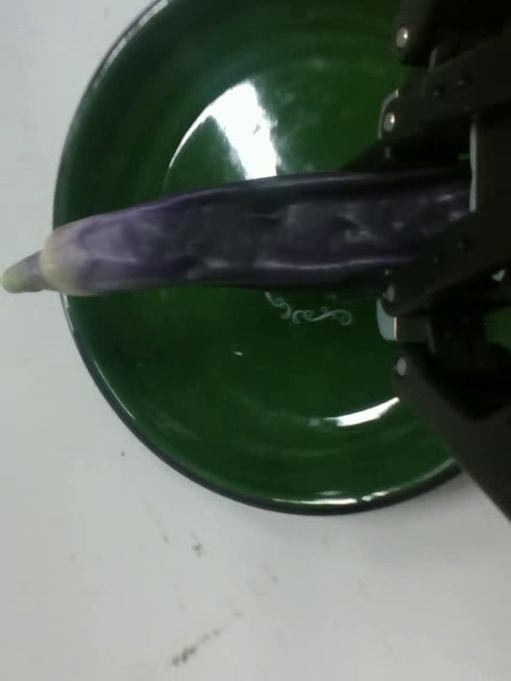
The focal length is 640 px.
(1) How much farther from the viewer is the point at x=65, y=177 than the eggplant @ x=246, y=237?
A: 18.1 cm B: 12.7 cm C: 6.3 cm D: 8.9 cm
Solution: B
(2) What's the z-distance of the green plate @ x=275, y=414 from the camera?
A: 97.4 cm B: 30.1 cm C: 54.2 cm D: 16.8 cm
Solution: B
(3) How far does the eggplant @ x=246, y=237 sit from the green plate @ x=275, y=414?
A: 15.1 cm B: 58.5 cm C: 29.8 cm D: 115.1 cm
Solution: A
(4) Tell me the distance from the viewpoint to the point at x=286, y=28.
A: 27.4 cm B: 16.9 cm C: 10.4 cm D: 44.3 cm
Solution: A
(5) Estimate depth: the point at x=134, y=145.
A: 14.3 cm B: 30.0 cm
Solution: B
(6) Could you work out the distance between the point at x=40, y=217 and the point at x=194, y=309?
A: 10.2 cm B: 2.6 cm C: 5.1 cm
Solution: A
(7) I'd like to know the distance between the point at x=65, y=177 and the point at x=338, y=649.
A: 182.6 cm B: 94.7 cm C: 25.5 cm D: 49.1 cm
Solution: C
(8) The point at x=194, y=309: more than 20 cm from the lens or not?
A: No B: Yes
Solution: B
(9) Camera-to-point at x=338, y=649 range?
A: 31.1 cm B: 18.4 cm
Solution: A
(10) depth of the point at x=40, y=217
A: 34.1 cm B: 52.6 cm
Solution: A
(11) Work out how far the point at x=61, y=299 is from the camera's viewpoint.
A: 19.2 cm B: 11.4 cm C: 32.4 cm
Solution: C
